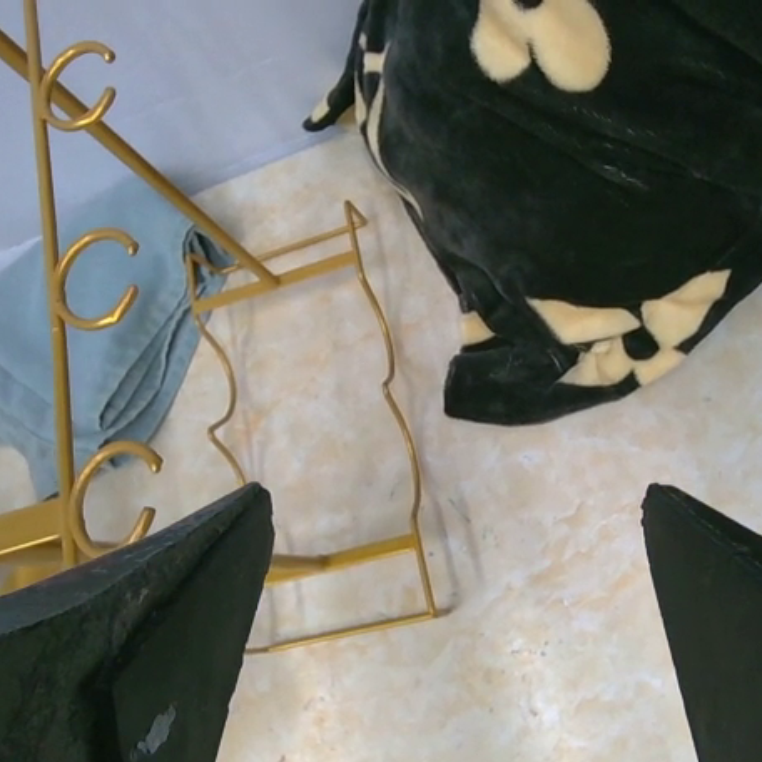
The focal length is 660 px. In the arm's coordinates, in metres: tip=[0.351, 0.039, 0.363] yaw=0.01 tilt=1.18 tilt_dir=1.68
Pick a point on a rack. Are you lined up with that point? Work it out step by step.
Rack: pixel (40, 538)
Where the gripper would land, going straight down: (583, 570)
Offset right in the image ≈ -0.132 m
Offset up in the image ≈ -0.006 m, after correcting for the viewing angle (in raw pixels, the point is above the landing spot)
Image right, in the arm's axes = (cos(yaw), sin(yaw)) = (cos(0.01), sin(0.01)) = (1.000, 0.010)
Image up, in the arm's axes = (-sin(yaw), cos(yaw)) = (-0.010, 1.000)
Move = offset right × image right + offset up × image up = -0.132 × (1.000, 0.010) + (-0.006) × (-0.010, 1.000) = (-0.132, -0.007) m
Target = tip + move = (0.351, 0.039) + (-0.132, -0.007) = (0.219, 0.032) m
Length of the move = √((-0.132)² + (-0.007)²) = 0.132 m
Lined up (within 0.02 m)? 0.132 ≥ 0.02, so no
